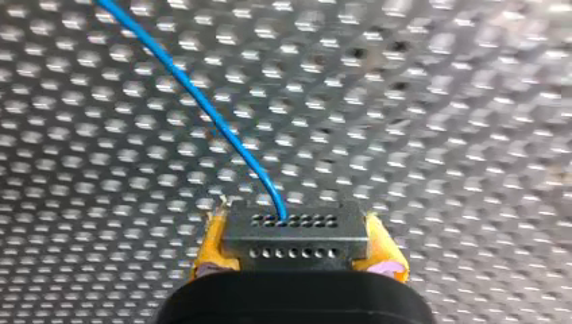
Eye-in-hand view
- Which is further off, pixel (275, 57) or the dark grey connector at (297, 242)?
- Pixel (275, 57)
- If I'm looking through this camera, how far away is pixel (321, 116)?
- Around 0.218 m
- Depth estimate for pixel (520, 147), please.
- Around 0.211 m
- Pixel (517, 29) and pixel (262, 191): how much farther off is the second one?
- Around 0.067 m
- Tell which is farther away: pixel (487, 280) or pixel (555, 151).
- Pixel (487, 280)
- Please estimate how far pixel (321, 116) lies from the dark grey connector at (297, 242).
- Around 0.116 m
